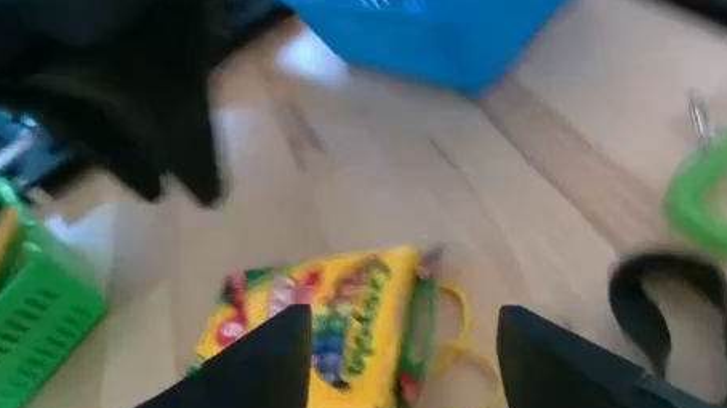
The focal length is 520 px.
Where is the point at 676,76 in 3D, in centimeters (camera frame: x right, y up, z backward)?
(13.0, 5.3, -22.0)

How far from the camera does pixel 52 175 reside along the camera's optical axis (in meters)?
0.431

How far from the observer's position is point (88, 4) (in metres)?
0.118

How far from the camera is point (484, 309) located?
7.51 inches

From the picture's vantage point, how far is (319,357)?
191 mm

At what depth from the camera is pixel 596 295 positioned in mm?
175

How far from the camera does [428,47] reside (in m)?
0.250

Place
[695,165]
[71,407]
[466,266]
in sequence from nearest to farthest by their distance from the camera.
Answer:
[695,165] < [466,266] < [71,407]

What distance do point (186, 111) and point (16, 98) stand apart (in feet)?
0.218

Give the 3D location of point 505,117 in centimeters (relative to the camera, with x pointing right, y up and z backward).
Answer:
(6.7, 4.1, -25.1)

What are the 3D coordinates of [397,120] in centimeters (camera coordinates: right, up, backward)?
(1.9, 4.5, -28.7)

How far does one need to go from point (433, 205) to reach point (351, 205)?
4.5 cm

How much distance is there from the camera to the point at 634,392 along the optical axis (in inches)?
2.65

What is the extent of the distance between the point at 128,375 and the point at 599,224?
23.2cm

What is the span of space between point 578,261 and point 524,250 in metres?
0.021

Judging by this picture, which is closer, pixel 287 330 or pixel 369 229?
pixel 287 330

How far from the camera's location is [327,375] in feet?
0.602

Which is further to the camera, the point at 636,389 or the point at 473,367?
the point at 473,367

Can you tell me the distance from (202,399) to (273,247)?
0.678ft

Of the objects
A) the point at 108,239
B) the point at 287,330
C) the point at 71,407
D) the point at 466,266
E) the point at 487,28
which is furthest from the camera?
the point at 108,239

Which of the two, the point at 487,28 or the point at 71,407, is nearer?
the point at 487,28

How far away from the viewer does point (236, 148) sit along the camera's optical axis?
0.349 meters

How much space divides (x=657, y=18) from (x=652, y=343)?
0.167m
